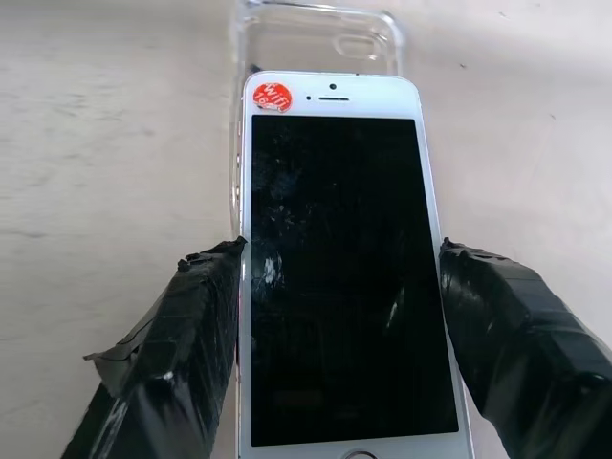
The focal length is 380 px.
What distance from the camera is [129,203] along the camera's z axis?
10.5 cm

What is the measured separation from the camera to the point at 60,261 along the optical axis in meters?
0.10

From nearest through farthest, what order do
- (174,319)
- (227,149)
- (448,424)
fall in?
(174,319) → (448,424) → (227,149)

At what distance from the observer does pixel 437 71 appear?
0.14 m

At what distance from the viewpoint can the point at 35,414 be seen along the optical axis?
85 millimetres

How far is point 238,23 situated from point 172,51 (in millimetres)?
24

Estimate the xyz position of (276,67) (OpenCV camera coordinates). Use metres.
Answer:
(-0.008, -0.054, 0.126)

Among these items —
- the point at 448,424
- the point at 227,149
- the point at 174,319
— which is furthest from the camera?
the point at 227,149

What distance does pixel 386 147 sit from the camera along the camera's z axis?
113 mm

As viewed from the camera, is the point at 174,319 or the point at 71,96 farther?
the point at 71,96

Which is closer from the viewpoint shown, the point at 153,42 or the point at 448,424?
the point at 448,424

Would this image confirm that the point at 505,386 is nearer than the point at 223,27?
Yes

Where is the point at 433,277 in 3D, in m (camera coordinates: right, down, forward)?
(0.035, 0.013, 0.100)

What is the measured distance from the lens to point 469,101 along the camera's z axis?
0.13m

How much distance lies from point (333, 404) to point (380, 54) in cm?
11.6

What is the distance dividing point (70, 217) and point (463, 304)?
0.10 m

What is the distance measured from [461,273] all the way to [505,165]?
60 millimetres

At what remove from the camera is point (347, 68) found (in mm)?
133

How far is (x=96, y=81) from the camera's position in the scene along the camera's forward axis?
113mm

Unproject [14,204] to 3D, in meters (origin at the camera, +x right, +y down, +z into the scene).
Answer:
(-0.077, -0.007, 0.100)

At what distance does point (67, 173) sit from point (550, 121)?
0.526 feet

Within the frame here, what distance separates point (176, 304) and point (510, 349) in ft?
0.19

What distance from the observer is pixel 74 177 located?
10.5 centimetres
